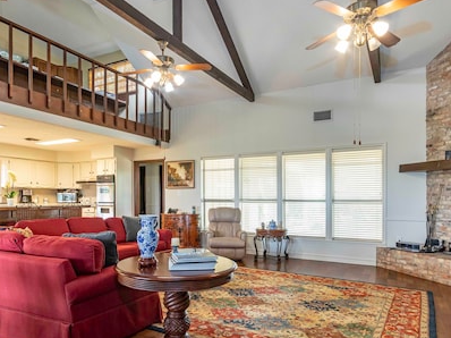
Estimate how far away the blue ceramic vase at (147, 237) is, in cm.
250.0
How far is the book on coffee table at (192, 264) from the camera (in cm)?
229.5
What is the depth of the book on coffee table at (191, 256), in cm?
235.9
